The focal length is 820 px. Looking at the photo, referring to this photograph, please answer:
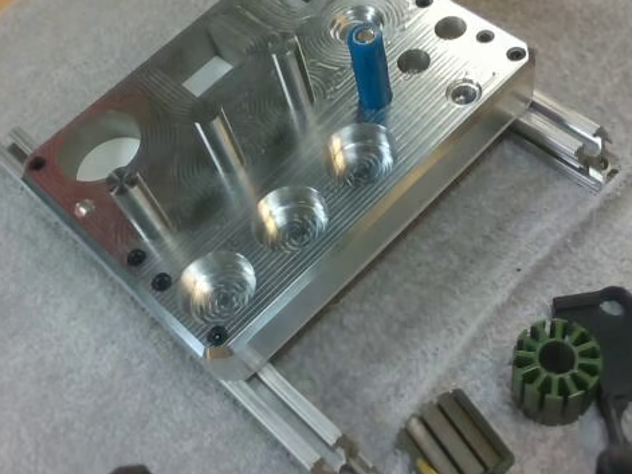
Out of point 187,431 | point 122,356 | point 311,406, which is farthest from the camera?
point 122,356

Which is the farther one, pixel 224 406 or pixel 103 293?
pixel 103 293

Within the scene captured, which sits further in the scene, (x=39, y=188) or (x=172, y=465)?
(x=39, y=188)

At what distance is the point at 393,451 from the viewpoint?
0.410 meters

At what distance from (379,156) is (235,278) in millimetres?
101

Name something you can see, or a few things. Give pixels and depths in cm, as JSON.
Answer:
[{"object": "metal fixture", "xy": [282, 117], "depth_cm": 46.0}]

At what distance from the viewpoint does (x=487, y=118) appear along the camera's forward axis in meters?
0.450

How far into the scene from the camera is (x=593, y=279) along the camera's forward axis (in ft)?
1.433

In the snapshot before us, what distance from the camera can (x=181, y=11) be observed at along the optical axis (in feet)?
1.978

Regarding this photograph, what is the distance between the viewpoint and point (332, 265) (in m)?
0.417

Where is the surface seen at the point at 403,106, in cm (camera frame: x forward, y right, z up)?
(44.8, 4.8, 7.1)

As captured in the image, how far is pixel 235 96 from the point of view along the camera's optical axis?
0.475 m

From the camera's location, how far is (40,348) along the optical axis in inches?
18.93

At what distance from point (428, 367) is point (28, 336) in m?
0.236

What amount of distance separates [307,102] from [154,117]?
9.0 centimetres

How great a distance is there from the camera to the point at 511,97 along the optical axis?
1.497ft

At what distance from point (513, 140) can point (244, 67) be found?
165 millimetres

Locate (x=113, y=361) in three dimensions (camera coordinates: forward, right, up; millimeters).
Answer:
(467, -115, -71)
